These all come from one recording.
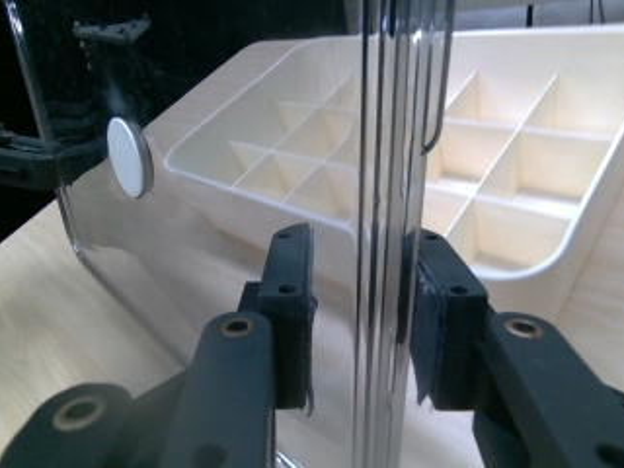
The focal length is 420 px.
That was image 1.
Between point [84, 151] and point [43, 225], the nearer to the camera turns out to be point [84, 151].
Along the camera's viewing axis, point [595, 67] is 26.6 cm out.
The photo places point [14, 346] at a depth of 36.5 cm.
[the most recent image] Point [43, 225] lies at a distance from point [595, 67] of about 56.5 cm.
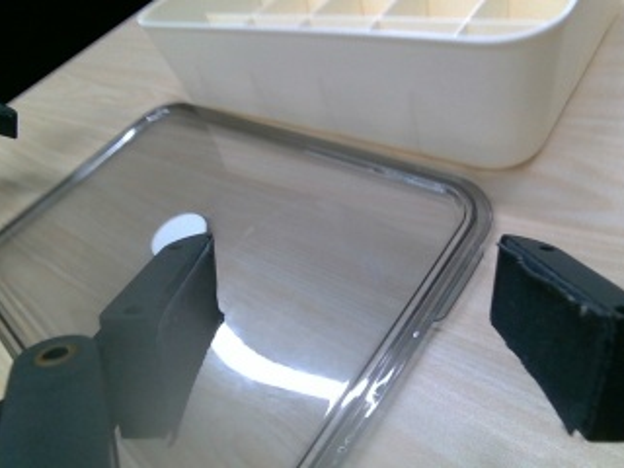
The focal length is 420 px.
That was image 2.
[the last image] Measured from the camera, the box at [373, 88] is 21.7 cm away.
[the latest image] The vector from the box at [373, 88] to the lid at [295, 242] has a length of 9.0 cm.
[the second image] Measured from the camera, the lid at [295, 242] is 22.8 cm away.
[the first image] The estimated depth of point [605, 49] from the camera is 25.6 cm.
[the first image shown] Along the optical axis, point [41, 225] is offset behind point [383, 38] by 44.3 cm.
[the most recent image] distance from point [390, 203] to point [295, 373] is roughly 10.1 cm
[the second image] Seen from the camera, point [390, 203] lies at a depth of 22.6 cm.
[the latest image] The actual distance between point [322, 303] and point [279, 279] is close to 2.8 cm.
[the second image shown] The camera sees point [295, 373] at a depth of 18.0 cm.
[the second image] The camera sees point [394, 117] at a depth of 22.6 cm.
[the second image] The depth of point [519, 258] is 9.0 cm.
